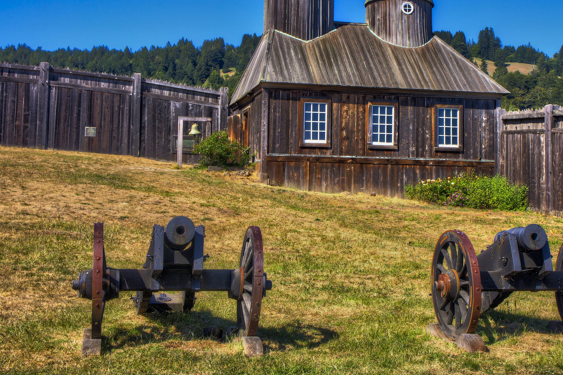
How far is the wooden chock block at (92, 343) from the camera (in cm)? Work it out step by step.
Opposite edges: (90, 328), (90, 355)
True size ≈ 23.9 cm
Size in pixels = 355 - 328 = 27 px
Focal length ≈ 600 px
Distance from the camera = focal length × true size / size in pixels = 600 × 23.9 / 27 = 531.1 cm
